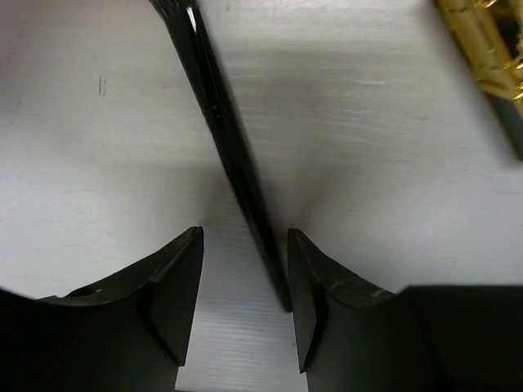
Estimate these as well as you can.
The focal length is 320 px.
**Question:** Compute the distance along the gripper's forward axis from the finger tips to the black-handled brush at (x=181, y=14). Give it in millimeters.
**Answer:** 34 millimeters

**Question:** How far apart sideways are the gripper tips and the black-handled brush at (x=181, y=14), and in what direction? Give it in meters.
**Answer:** left: 0.020 meters

